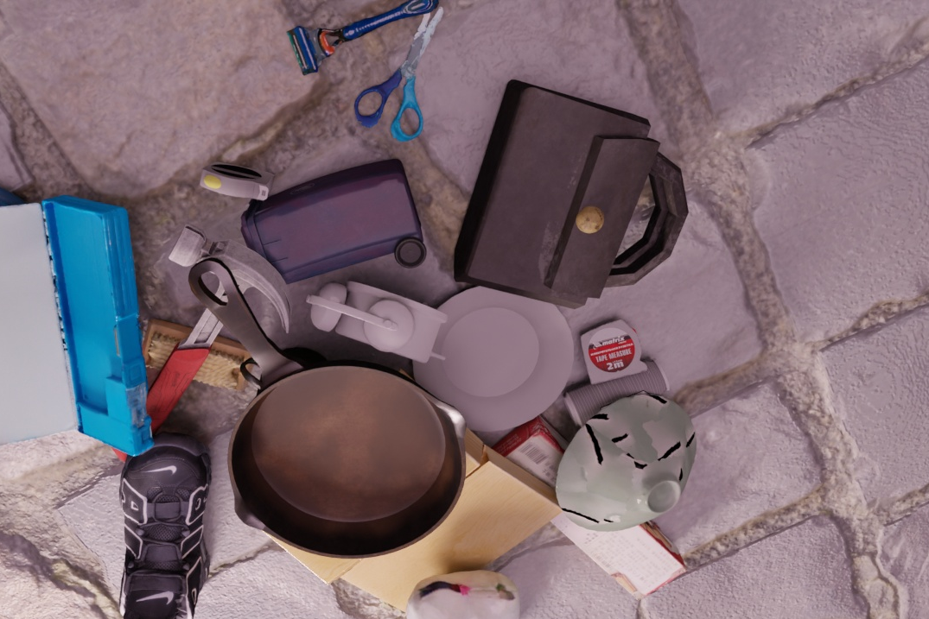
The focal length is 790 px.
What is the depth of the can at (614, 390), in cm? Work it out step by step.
Endpoints: (568, 409), (663, 374)
Physical span ≈ 11.1 cm
Apparent span = √((663 - 568)² + (409 - 374)²) = 101 px
Depth = focal length · physical span / apparent span = 790 · 11.1 / 101 = 86.8 cm
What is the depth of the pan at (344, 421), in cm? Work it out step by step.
Endpoints: (189, 281), (465, 454)
Physical span ≈ 30.9 cm
Apparent span = √((465 - 189)² + (454 - 281)²) = 326 px
Depth = focal length · physical span / apparent span = 790 · 30.9 / 326 = 74.9 cm
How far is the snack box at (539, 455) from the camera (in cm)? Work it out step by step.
Endpoints: (508, 433), (667, 583)
Physical span ≈ 25.5 cm
Apparent span = √((667 - 508)² + (583 - 433)²) = 219 px
Depth = focal length · physical span / apparent span = 790 · 25.5 / 219 = 92.0 cm
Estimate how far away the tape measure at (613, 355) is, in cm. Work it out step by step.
Endpoints: (583, 358), (639, 342)
Physical span ≈ 6.2 cm
Apparent span = √((639 - 583)² + (358 - 342)²) = 58 px
Depth = focal length · physical span / apparent span = 790 · 6.2 / 58 = 84.4 cm
